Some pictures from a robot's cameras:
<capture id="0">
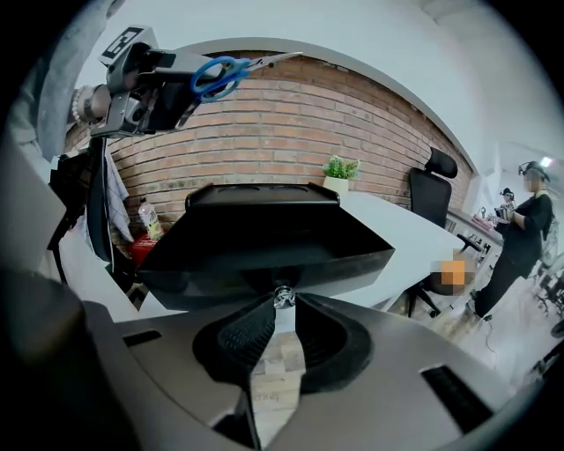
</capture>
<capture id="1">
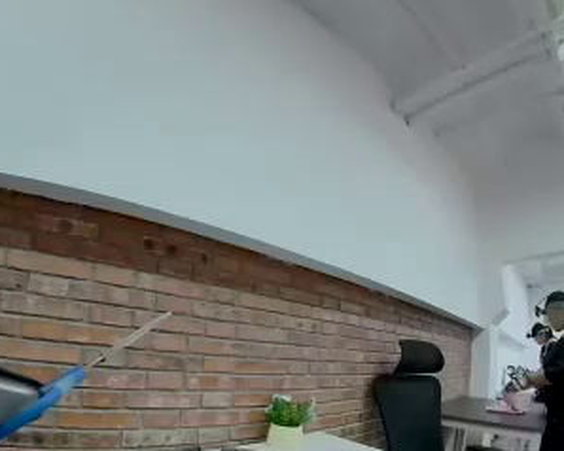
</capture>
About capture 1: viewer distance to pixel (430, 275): 185.3 centimetres
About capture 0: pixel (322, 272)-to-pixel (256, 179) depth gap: 53.5 centimetres
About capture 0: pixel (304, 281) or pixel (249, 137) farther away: pixel (249, 137)
